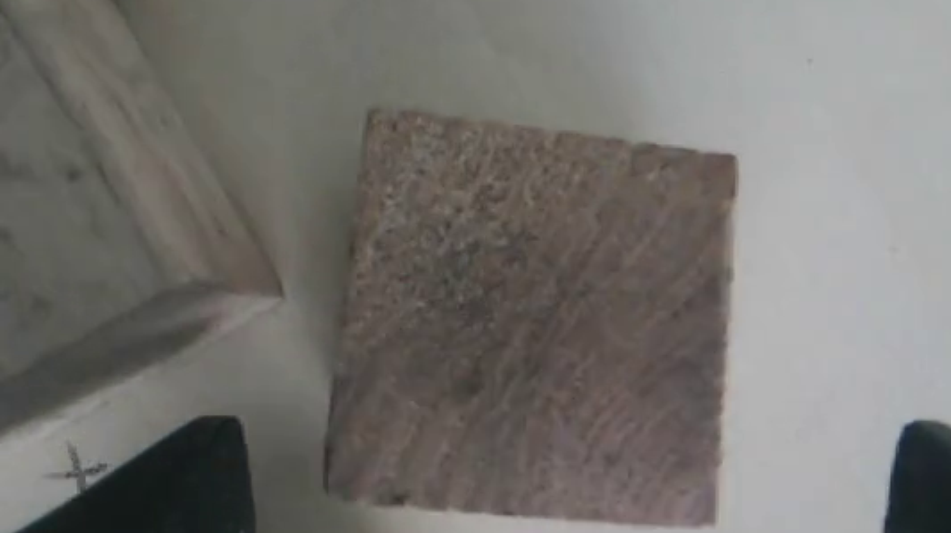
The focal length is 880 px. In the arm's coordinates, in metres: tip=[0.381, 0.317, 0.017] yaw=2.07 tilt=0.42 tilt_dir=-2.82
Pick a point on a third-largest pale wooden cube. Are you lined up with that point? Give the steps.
Third-largest pale wooden cube: at (537, 316)
Going straight down, the gripper lands at: (564, 471)
Gap right in the image: about -0.005 m
Gap up in the image: about 0.021 m
Image right, in the arm's axes = (cos(yaw), sin(yaw)) = (cos(2.07), sin(2.07)) = (-0.479, 0.878)
Image up, in the arm's axes = (-sin(yaw), cos(yaw)) = (-0.878, -0.479)
Move = gap right * image right + gap up * image up = -0.005 * (-0.479, 0.878) + 0.021 * (-0.878, -0.479) = (-0.016, -0.014) m
New position = tip + move = (0.381, 0.317) + (-0.016, -0.014) = (0.365, 0.303) m
Length of the move = sqrt((-0.016)^2 + (-0.014)^2) = 0.021 m
Lined up (within 0.02 m)? 0.021 >= 0.02, so no
